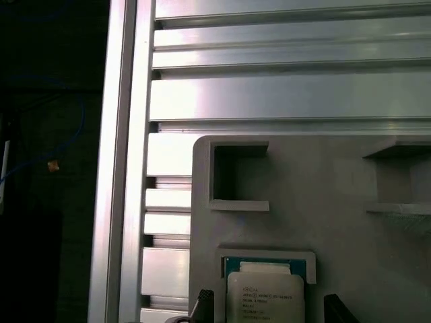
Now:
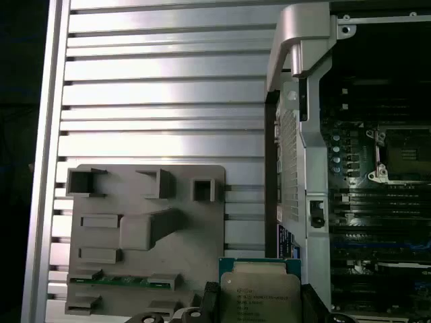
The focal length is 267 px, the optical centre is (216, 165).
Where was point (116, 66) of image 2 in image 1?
out of view
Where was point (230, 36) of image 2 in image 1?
out of view
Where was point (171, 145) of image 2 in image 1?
[168, 103]
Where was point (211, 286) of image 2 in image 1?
on the gripper
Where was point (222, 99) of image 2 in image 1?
[275, 9]
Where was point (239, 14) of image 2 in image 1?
out of view
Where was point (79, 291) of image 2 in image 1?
out of view
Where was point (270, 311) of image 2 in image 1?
on the gripper
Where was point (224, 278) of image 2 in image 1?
on the gripper
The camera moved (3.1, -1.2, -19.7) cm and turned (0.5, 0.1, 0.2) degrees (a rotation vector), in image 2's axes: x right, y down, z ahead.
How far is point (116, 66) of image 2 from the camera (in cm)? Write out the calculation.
Same point in image 1: out of view, so can't triangulate
Depth by eye ~ 38.9 cm
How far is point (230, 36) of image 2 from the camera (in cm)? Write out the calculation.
Same point in image 1: out of view, so can't triangulate
Depth by eye ~ 38.4 cm
